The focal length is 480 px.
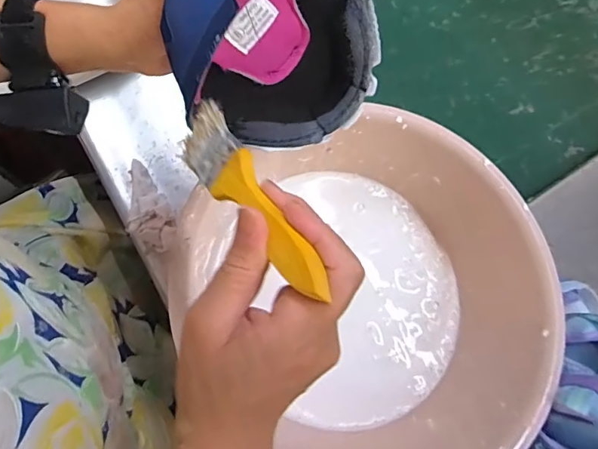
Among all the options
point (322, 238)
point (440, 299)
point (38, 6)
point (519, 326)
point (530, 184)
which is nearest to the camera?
point (322, 238)

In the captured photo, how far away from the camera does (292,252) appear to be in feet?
0.76

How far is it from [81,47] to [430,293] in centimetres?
40.4

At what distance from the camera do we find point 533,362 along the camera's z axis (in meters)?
0.43

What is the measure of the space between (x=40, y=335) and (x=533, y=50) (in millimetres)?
683

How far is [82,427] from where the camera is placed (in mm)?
275

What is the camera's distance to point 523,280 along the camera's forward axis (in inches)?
18.07

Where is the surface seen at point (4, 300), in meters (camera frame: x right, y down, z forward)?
(-0.172, 0.044, 0.266)

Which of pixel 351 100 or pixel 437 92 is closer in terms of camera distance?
pixel 351 100

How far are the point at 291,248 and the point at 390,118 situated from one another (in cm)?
25.4

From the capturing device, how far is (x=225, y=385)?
0.764ft

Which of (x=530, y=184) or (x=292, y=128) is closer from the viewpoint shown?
(x=292, y=128)

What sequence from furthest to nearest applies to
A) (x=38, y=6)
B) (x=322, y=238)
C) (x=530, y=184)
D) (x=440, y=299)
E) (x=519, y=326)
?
(x=530, y=184)
(x=440, y=299)
(x=519, y=326)
(x=38, y=6)
(x=322, y=238)

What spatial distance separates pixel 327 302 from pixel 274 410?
65mm

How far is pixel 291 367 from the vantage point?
229 millimetres

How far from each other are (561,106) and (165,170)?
0.51 meters

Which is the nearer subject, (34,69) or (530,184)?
(34,69)

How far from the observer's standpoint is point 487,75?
65.4 centimetres

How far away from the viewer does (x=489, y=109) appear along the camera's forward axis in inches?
25.37

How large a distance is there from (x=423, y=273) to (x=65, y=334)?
361 mm

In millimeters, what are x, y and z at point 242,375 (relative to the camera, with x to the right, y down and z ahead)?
(-28, 66, 229)

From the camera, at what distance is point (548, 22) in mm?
685

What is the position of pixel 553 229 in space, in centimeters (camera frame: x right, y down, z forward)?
(29.1, -0.1, 62.3)
